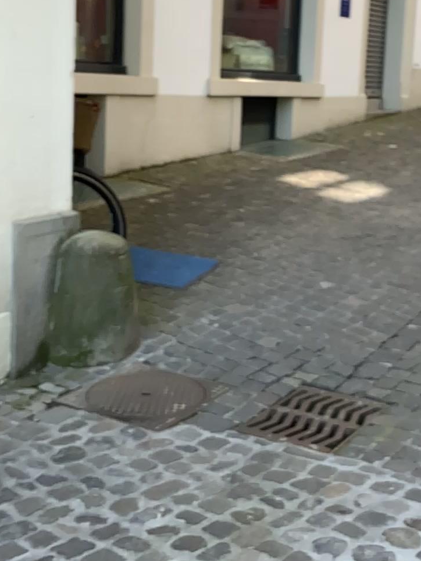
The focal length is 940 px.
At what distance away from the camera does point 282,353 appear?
416 cm

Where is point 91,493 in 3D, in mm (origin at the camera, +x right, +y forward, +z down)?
(-364, 2980, 651)

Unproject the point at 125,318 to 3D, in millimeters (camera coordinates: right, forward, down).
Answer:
(-388, 4396, 174)

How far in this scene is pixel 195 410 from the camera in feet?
12.0

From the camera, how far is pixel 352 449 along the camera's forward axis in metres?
3.30

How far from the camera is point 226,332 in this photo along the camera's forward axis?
4.40 meters

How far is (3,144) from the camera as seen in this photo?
3.70 m

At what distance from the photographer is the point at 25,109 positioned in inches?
149

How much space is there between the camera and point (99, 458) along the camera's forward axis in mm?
3233

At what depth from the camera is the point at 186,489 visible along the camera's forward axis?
3001 mm

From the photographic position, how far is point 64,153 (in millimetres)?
4042
